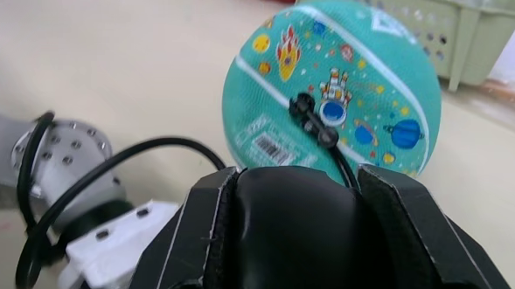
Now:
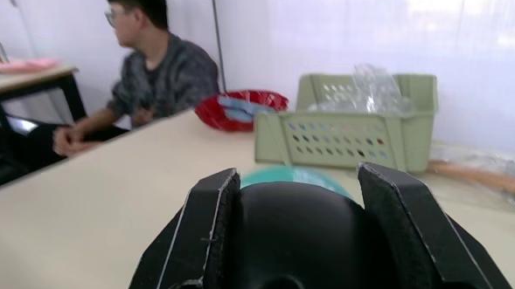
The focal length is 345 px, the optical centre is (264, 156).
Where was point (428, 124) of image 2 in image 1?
[508, 28]
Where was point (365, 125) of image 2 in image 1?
[433, 13]
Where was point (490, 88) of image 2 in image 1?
out of view
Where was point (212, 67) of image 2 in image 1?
out of view
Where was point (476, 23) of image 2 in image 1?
out of view
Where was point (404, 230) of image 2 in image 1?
on the gripper
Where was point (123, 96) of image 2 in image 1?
out of view
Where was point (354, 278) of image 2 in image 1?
on the gripper
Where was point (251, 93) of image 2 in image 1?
out of view
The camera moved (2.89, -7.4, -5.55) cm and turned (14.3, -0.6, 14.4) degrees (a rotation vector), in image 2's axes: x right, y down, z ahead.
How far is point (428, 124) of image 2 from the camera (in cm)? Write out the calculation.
Match in image 1: (508, 28)
Lens distortion: too large to triangulate
Estimated depth ~ 50.5 cm
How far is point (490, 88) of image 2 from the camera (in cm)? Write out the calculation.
Match in image 1: out of view, so can't triangulate
Estimated depth ~ 65.9 cm
